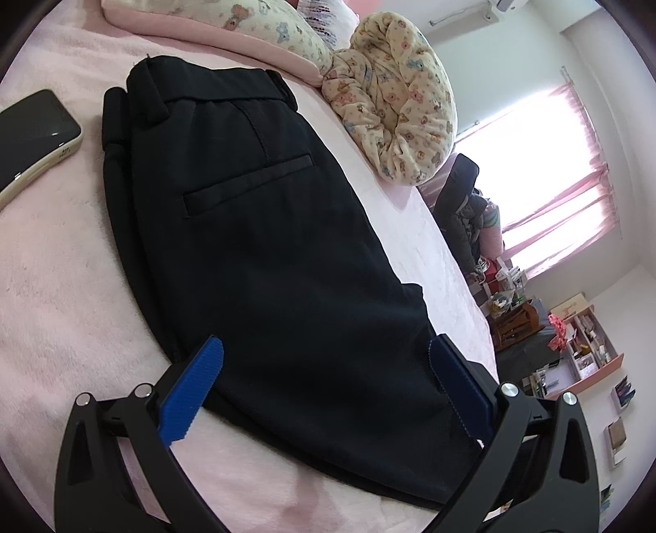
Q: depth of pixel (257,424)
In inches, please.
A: 4.2
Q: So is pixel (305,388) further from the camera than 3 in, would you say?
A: Yes
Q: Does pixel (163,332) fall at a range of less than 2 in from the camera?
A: No
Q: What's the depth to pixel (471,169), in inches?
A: 55.6
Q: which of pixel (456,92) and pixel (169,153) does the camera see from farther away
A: pixel (456,92)
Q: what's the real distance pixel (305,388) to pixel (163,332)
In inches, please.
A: 3.5
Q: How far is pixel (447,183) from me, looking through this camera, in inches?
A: 66.9
